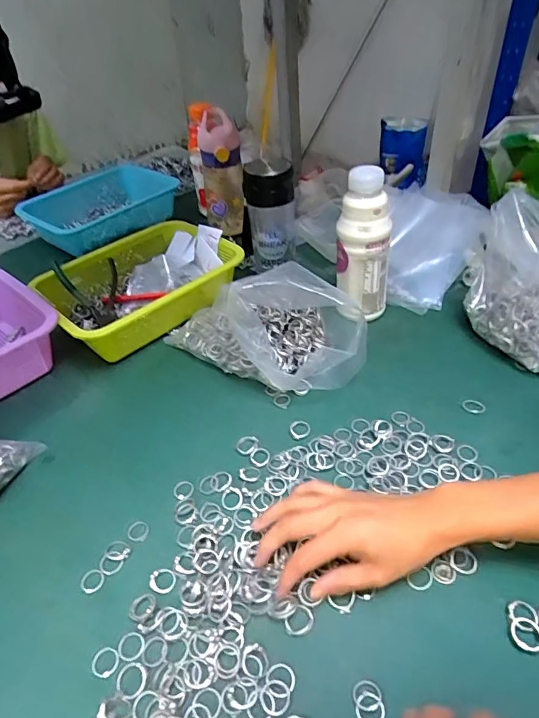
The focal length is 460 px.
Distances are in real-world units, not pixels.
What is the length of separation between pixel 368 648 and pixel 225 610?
0.363 feet

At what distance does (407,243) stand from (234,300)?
367 millimetres

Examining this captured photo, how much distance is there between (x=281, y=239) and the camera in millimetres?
672

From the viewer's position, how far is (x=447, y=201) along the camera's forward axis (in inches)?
28.57

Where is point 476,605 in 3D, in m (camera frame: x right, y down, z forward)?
(0.159, 0.190, 0.357)

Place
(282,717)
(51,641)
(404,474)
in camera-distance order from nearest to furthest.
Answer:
1. (282,717)
2. (51,641)
3. (404,474)

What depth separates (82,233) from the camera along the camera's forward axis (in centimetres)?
79.0

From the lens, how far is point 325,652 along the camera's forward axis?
339 millimetres

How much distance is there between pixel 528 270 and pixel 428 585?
339 mm

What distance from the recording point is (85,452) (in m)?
0.495

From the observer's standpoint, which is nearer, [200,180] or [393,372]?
[393,372]

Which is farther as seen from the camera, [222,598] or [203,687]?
[222,598]

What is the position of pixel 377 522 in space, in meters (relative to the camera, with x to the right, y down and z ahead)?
(0.080, 0.121, 0.342)

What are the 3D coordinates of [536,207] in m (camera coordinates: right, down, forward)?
(0.325, -0.185, 0.566)

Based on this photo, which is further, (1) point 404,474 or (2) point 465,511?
(1) point 404,474

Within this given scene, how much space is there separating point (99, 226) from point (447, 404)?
63.3 cm

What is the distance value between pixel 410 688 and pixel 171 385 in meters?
0.375

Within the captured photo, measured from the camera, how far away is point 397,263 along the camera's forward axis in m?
0.740

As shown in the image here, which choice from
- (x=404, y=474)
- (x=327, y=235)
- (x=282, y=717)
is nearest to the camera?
(x=282, y=717)

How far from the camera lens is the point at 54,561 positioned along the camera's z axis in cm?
41.0

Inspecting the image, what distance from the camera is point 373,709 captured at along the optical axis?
31.1 centimetres

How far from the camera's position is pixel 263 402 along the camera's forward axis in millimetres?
539

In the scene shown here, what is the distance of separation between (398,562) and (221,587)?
143 millimetres
